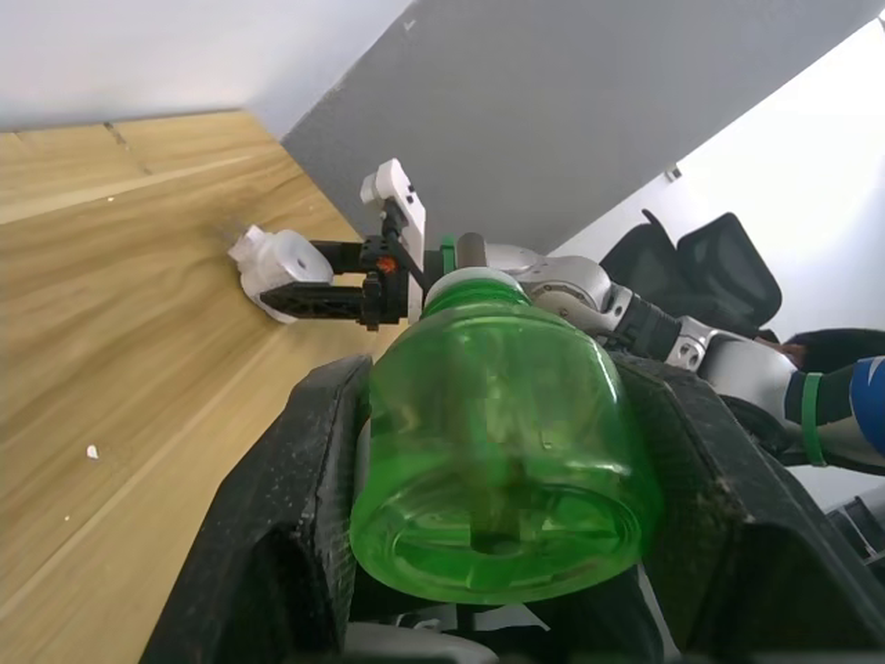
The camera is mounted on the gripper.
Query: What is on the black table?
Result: The table isn't black; it's light wood, with a small white object on it.
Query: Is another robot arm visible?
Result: Yes, in the background
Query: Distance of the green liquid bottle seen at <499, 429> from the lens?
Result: 66 mm
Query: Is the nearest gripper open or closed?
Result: Closed around an object
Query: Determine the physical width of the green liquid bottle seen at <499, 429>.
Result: 37 mm
